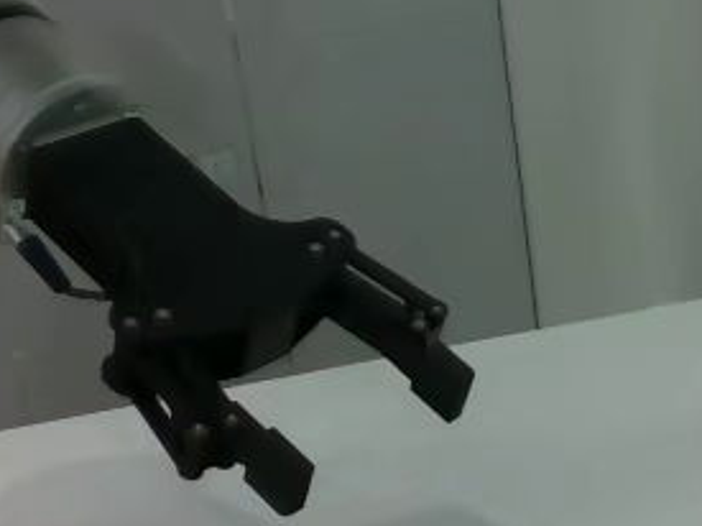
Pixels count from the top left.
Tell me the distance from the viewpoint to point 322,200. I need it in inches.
72.5 inches
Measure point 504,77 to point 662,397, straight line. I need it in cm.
113.3 centimetres
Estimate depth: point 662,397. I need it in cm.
70.8 centimetres
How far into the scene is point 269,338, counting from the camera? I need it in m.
0.519 metres
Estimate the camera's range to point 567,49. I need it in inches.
64.7 inches
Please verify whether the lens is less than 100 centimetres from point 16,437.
yes
